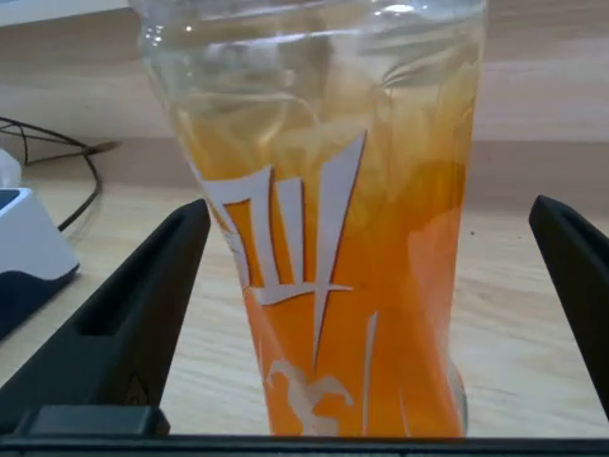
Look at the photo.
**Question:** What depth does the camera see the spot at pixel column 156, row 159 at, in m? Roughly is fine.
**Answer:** 0.49 m

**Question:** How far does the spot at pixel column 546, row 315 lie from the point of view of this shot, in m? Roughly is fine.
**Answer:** 0.19 m

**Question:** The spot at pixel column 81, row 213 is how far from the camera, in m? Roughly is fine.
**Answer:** 0.39 m

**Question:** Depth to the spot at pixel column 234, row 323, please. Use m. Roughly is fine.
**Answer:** 0.23 m

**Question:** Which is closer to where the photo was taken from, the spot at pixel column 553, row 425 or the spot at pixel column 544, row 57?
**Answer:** the spot at pixel column 553, row 425

